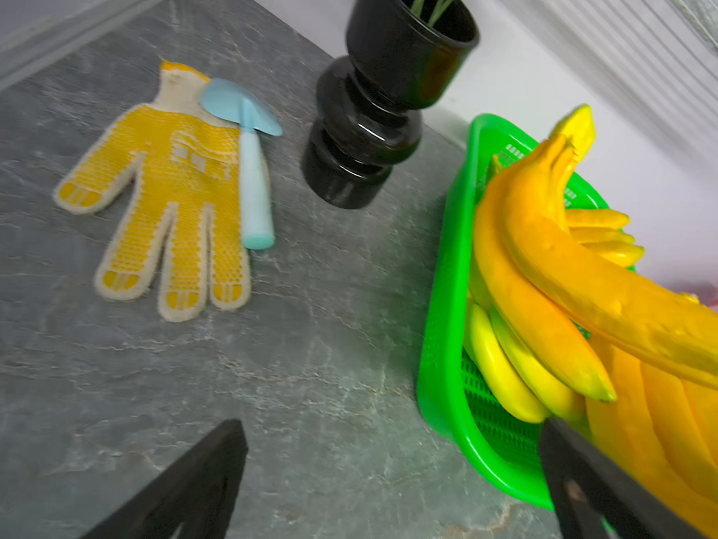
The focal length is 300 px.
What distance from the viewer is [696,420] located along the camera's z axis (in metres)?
0.20

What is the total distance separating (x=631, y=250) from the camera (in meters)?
0.34

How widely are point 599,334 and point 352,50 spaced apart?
9.74 inches

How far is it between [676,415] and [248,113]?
0.42m

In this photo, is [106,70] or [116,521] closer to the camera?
[116,521]

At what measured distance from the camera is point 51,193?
23.3cm

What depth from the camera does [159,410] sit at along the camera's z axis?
0.683 feet

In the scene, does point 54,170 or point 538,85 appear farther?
point 538,85

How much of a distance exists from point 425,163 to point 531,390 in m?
0.30

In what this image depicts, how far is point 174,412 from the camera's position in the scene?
210 mm

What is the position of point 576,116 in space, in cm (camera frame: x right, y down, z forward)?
(17.8, -11.7, 22.9)

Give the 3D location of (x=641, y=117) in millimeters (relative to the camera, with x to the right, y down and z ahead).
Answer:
(409, -207, 399)

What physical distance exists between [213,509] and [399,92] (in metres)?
0.24

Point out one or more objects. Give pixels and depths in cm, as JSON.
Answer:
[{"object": "yellow glove", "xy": [174, 201], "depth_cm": 25.6}, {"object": "blue trowel", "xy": [251, 177], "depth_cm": 26.5}]

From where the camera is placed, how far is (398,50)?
0.652 feet

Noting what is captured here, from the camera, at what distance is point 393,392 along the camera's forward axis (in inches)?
10.77

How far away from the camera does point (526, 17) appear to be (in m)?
0.36

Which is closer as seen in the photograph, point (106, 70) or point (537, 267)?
point (537, 267)
